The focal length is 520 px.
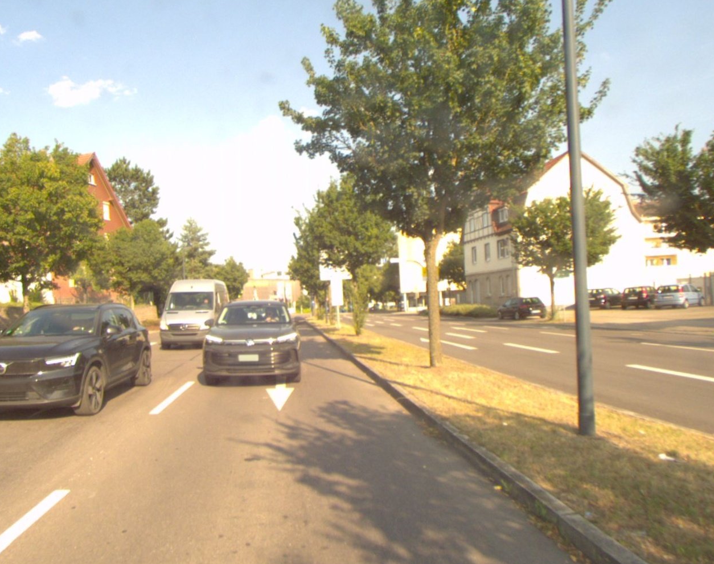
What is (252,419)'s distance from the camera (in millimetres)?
7166

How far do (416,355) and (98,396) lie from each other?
28.4 feet

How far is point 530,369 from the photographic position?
39.4ft

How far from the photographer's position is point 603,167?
42.9m

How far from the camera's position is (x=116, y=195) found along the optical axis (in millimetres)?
43715

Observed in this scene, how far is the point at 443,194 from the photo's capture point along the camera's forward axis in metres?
9.03

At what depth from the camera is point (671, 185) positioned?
20528 millimetres

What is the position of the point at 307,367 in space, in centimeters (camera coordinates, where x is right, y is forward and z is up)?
(-135, 1290, -217)

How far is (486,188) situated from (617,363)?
611 cm

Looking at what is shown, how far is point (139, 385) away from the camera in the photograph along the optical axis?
9110 millimetres

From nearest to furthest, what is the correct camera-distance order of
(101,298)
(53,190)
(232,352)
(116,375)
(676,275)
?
(116,375) < (232,352) < (53,190) < (101,298) < (676,275)

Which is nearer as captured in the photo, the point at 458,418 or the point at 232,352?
the point at 458,418

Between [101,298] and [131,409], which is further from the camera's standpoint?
[101,298]

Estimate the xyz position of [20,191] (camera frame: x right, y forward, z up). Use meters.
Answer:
(-13.07, 18.47, 3.54)

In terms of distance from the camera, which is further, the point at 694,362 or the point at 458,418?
the point at 694,362

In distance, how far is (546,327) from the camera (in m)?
27.2

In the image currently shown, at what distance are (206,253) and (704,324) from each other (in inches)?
1806

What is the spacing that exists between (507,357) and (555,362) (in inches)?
57.2

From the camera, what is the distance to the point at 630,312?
3454 centimetres

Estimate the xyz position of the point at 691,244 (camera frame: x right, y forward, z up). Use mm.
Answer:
(11725, 20950, 1273)

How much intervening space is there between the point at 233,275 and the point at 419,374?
47.9m

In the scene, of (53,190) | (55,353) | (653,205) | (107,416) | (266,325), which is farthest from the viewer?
(653,205)

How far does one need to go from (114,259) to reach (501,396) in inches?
1059
